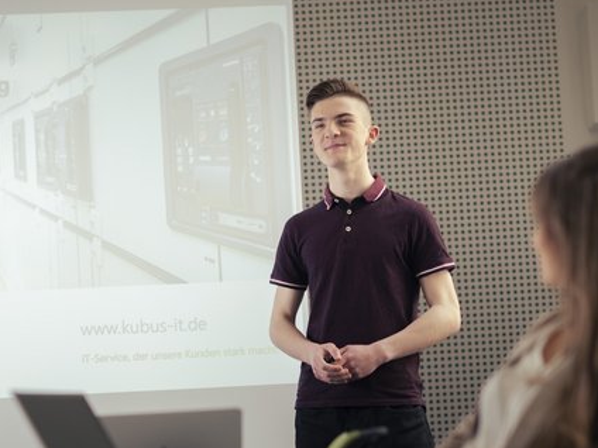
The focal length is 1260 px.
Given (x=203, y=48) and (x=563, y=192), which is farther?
(x=203, y=48)

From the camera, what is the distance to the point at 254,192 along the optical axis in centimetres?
506

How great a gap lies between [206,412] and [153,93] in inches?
111

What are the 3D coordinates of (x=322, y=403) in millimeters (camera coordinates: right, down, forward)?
(72, 557, 3876)

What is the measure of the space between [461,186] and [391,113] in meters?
0.42

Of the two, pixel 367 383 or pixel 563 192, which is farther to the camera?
pixel 367 383

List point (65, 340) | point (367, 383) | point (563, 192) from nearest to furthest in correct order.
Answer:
point (563, 192)
point (367, 383)
point (65, 340)

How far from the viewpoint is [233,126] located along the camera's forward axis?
510 centimetres

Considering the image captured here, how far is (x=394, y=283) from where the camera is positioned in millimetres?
3944

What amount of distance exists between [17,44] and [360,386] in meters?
2.21

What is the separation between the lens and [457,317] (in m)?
3.91

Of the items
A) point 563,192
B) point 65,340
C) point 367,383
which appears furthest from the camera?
point 65,340

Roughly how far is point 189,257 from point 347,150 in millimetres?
1229

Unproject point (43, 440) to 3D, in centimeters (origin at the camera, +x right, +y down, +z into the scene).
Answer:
(-47, 40, 231)

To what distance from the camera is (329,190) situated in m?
4.13

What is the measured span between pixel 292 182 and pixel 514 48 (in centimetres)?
110

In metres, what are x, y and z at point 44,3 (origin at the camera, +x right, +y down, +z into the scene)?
(-1.04, -0.90, 5.14)

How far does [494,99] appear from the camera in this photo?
5.24 m

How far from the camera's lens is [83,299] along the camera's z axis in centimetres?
499

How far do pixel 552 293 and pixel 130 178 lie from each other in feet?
5.93

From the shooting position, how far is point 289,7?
5125 millimetres

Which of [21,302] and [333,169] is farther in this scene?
[21,302]

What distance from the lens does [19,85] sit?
5.13 meters
